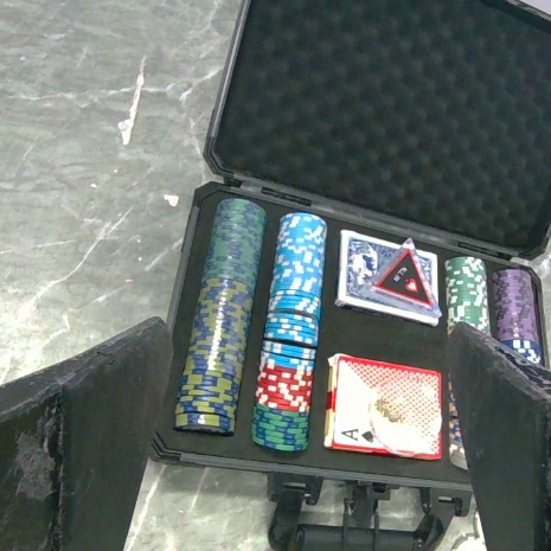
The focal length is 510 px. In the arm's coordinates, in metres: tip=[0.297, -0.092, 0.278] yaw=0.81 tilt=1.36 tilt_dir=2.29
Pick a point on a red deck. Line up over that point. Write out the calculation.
Red deck: at (348, 398)
Where the gripper would land: (194, 434)
Offset right in the picture ≈ 0.104 m
Offset up in the picture ≈ 0.030 m
Picture right, in the arm's axes = (cos(yaw), sin(yaw)) = (cos(0.81), sin(0.81)) = (0.689, 0.724)
Picture up, in the arm's axes = (-sin(yaw), cos(yaw)) = (-0.724, 0.689)
Move = offset right × picture right + offset up × picture up = 0.104 × (0.689, 0.724) + 0.030 × (-0.724, 0.689) = (0.050, 0.096) m
Target = tip + move = (0.297, -0.092) + (0.050, 0.096) = (0.347, 0.004) m
Distance to move = √(0.050² + 0.096²) = 0.108 m
Lined up already (within 0.02 m)? 0.108 ≥ 0.02, so no
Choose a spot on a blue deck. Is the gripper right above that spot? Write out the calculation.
Blue deck: at (362, 260)
Where the gripper would land: (194, 434)
Offset right in the picture ≈ 0.115 m
Offset up in the picture ≈ 0.143 m
Picture right, in the arm's axes = (cos(yaw), sin(yaw)) = (cos(0.81), sin(0.81)) = (0.689, 0.724)
Picture up, in the arm's axes = (-sin(yaw), cos(yaw)) = (-0.724, 0.689)
Move = offset right × picture right + offset up × picture up = 0.115 × (0.689, 0.724) + 0.143 × (-0.724, 0.689) = (-0.024, 0.182) m
Target = tip + move = (0.297, -0.092) + (-0.024, 0.182) = (0.273, 0.090) m
Distance to move = √((-0.024)² + 0.182²) = 0.184 m
Lined up (within 0.02 m)? 0.184 ≥ 0.02, so no
